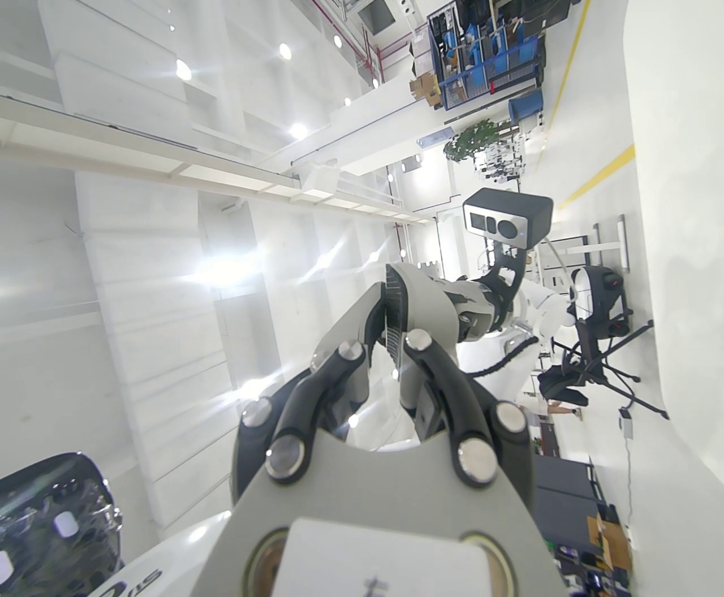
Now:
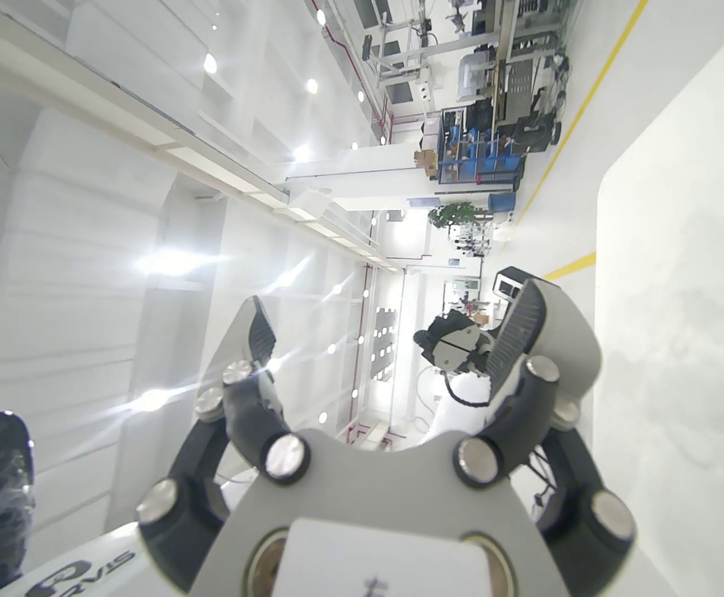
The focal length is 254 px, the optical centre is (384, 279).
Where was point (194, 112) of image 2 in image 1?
[188, 126]
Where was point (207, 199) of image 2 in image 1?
[232, 208]
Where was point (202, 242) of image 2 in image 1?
[241, 249]
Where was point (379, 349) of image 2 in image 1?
hidden
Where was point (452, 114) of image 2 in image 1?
[441, 17]
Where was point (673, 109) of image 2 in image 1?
out of view
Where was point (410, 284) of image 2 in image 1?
[445, 231]
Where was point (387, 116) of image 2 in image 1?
[372, 52]
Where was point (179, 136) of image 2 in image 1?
[183, 156]
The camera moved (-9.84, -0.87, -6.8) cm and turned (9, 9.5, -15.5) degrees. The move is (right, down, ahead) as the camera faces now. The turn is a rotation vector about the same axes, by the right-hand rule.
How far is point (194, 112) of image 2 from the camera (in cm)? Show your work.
Same point in image 1: (188, 126)
Lens distortion: small
Corrected for the turn = (188, 126) rotated by (-9, -9.5, 15.5) degrees = (184, 107)
Parallax in x = 184 - 194 = -10 px
Pixels from centre = 184 - 384 = -200 px
Depth = (focal length * move right - pixels from centre * move ahead) / parallax = (254 * (-9.84) - (-200) * (-6.8)) / (-10) = (-2499.36 - 1360) / (-10) = -3859.36 / (-10) = 385.9 cm
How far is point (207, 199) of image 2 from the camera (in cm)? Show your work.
Same point in image 1: (232, 208)
Lens distortion: small
Corrected for the turn = (232, 208) rotated by (-9, -9.5, 15.5) degrees = (200, 198)
Parallax in x = 200 - 207 = -7 px, too small to triangulate
Depth by eye: about 462.7 cm
